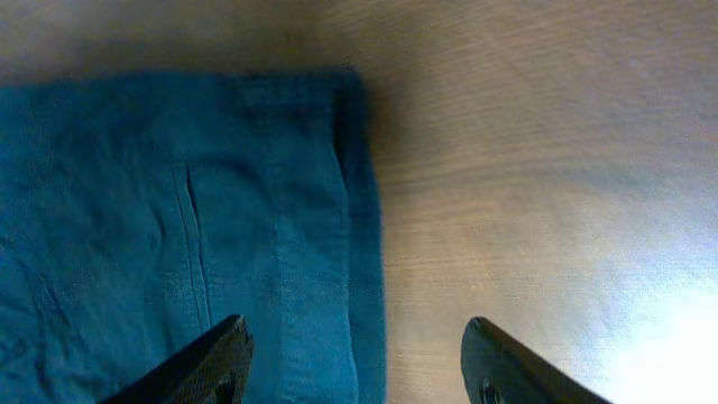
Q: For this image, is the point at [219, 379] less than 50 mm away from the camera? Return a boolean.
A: false
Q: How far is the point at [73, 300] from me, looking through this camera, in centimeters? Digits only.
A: 26.8
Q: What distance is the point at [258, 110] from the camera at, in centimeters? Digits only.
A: 18.6
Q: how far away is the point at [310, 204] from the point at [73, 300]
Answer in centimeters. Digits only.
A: 21.7
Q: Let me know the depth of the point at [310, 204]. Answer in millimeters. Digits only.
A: 186
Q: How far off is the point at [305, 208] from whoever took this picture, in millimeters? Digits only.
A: 187
